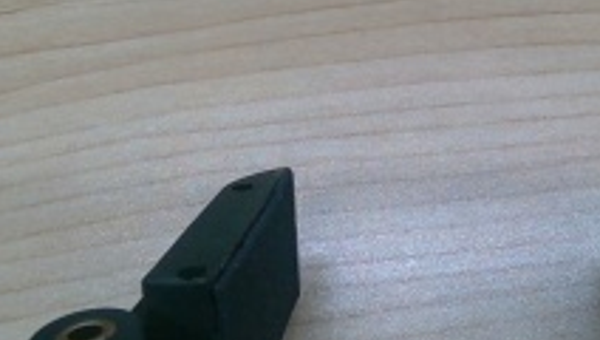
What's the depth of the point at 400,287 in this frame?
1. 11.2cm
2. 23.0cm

1

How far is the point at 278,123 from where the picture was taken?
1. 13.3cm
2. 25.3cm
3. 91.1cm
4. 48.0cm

1

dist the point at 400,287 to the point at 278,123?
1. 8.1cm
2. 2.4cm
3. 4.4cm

3

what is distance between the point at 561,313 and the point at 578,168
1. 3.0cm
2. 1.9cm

1

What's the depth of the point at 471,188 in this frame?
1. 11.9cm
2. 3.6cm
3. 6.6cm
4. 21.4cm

1

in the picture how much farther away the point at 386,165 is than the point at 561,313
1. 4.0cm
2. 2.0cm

2

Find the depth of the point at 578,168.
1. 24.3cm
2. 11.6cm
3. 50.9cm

2

